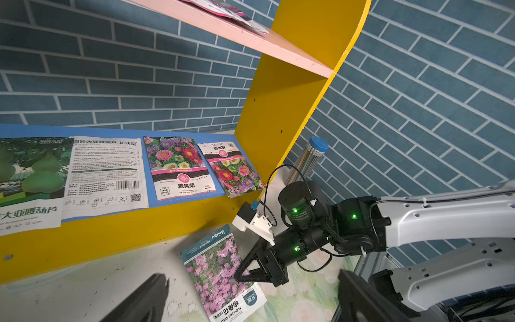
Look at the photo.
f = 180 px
Relative to the mixed-flower packet at (x=181, y=177), is a rightward gripper move in the camera view a move away from or toward it?
A) away from B) toward
A) away from
Reading the camera's view from left to right, is the gripper reached before the mixed-flower packet at (x=181, y=177)?
A) no B) yes
A) no
